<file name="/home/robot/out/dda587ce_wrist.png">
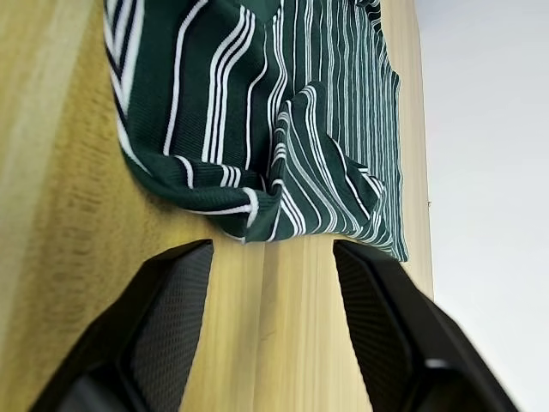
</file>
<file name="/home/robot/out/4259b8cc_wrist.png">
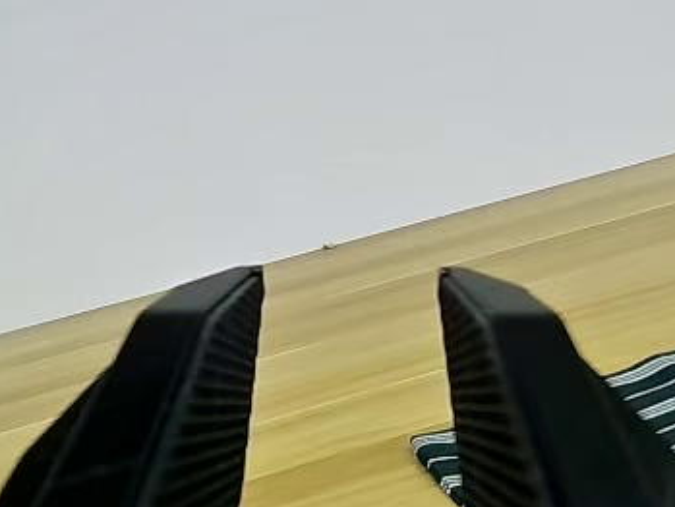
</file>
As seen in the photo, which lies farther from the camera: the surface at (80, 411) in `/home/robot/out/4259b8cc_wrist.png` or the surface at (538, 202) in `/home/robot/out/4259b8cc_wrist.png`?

The surface at (538, 202) in `/home/robot/out/4259b8cc_wrist.png`

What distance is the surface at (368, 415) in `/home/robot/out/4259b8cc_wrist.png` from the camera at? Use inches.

Around 16.1 inches

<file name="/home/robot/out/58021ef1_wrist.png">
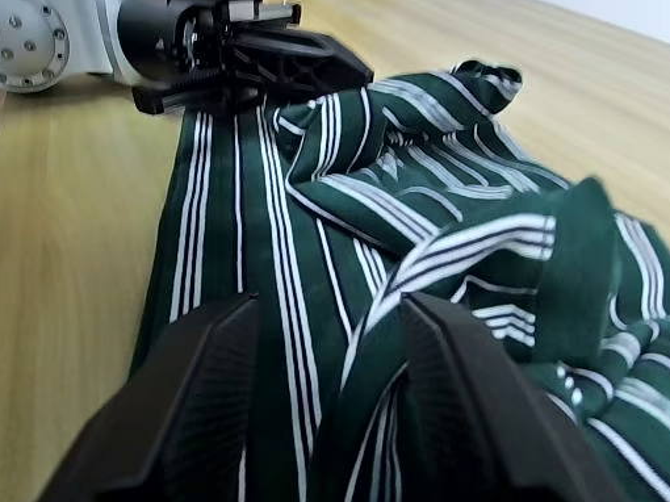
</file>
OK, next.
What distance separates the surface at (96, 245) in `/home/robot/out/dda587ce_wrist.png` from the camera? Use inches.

Around 3.1 inches

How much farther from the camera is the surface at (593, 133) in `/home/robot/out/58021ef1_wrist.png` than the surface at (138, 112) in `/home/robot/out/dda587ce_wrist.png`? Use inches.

10.3 inches

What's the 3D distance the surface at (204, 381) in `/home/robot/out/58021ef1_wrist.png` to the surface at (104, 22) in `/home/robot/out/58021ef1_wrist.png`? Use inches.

Around 9.9 inches

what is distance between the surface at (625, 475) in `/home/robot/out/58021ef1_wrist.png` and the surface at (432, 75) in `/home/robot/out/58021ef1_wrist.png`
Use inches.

Around 8.1 inches

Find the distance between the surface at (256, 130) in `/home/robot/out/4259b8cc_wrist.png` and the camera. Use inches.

Around 29.6 inches

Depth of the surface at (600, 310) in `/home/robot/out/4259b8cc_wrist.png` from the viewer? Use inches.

Around 18.7 inches

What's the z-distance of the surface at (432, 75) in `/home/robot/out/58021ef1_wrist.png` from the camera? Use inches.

Around 9.1 inches

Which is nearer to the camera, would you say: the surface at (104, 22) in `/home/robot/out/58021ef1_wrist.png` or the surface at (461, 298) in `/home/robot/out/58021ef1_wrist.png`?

The surface at (461, 298) in `/home/robot/out/58021ef1_wrist.png`

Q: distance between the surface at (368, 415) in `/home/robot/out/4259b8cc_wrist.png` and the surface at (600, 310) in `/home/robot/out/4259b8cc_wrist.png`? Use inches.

Around 8.3 inches

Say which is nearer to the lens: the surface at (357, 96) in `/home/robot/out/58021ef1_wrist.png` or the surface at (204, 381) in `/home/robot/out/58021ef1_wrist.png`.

The surface at (204, 381) in `/home/robot/out/58021ef1_wrist.png`

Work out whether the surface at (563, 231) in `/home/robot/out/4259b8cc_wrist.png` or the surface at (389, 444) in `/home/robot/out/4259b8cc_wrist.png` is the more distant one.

The surface at (563, 231) in `/home/robot/out/4259b8cc_wrist.png`

